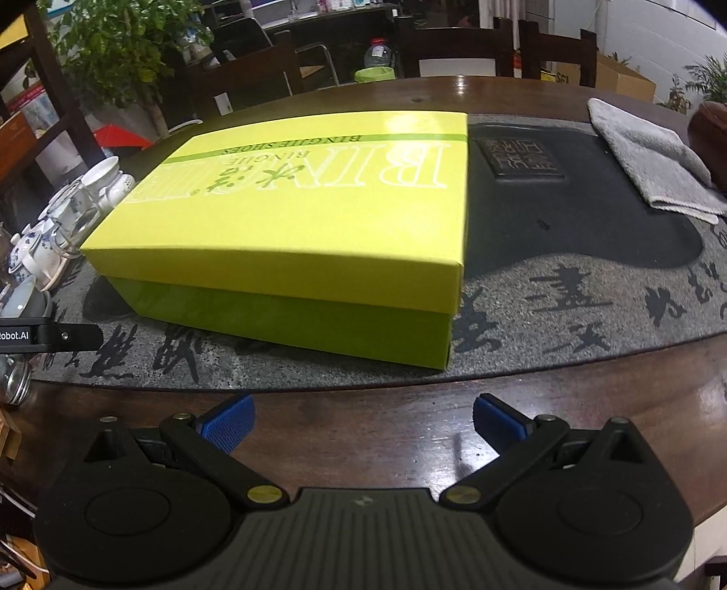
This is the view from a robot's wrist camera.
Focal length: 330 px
The z-distance from the camera to the spot at pixel (277, 319) is 20.4 centimetres.
The yellow-green shoe box at (309, 218) appears at a camera distance of 16.2 centimetres.
The distance separating the spot at pixel (431, 507) and the yellow-green shoe box at (309, 218) is roughly 14.2 centimetres.
The camera is separated from the spot at pixel (301, 158) by 21.2 centimetres.
